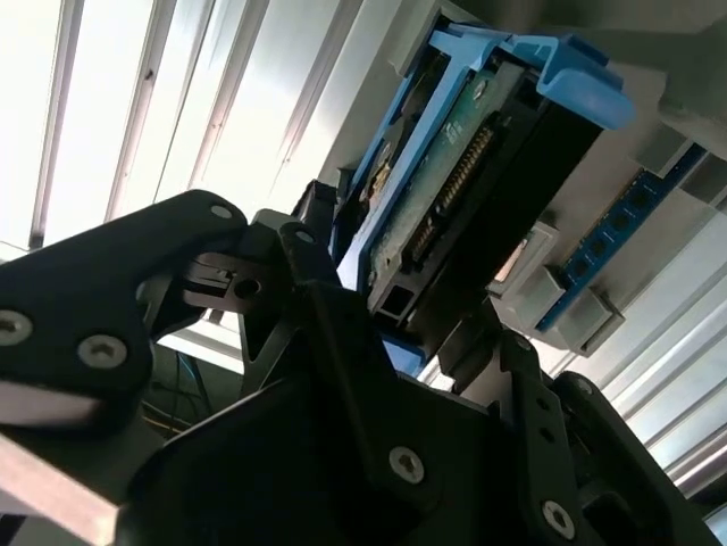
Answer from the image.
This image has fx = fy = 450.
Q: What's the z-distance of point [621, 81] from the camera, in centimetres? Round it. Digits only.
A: 8
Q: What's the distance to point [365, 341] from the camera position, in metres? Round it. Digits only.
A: 0.08
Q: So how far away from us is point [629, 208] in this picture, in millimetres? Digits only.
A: 243
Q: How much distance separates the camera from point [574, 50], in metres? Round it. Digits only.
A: 0.08
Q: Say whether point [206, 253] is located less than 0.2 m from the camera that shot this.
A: Yes.
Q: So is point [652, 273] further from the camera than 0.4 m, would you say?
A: No.
